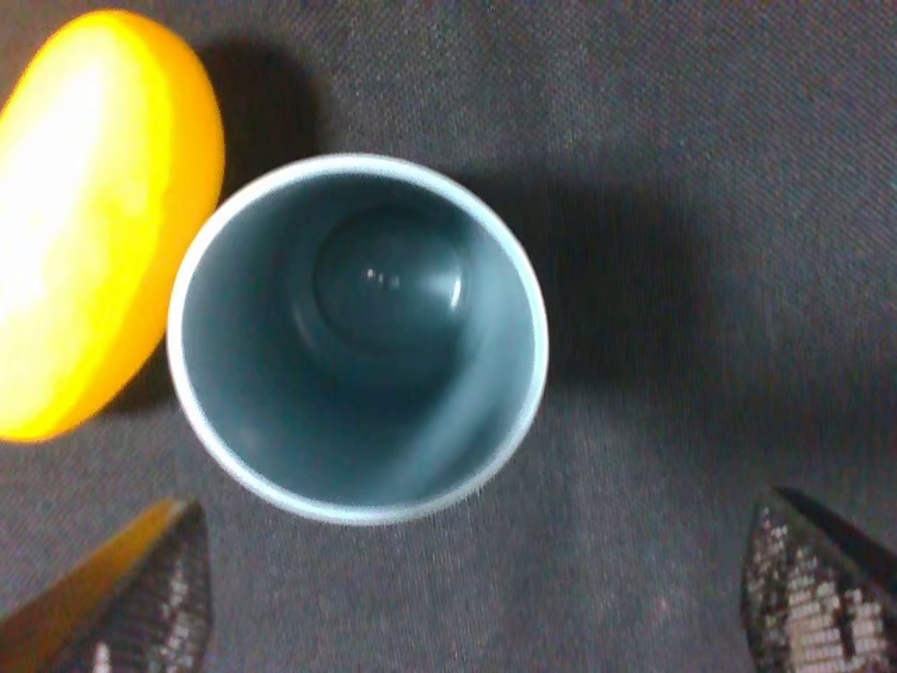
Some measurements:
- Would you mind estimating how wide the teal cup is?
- 72 millimeters.
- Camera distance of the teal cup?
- 269 millimeters.
